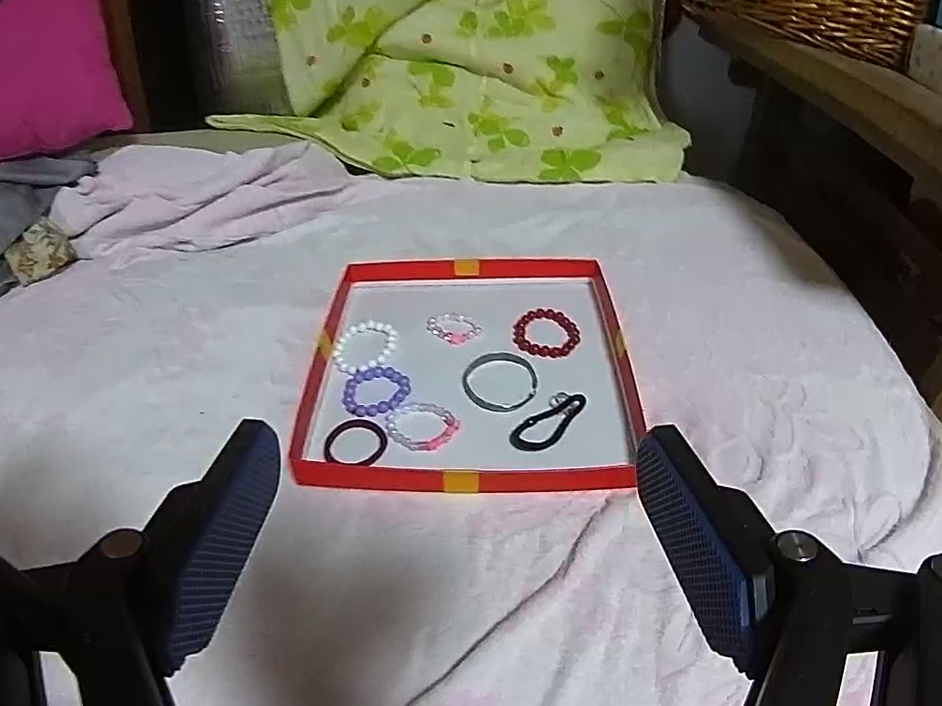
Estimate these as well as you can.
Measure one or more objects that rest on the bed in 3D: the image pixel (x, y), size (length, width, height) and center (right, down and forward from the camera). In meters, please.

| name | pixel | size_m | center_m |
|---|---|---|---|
| red shallow box | [444, 314] | [0.284, 0.276, 0.034] | [-0.001, 0.008, 0.503] |

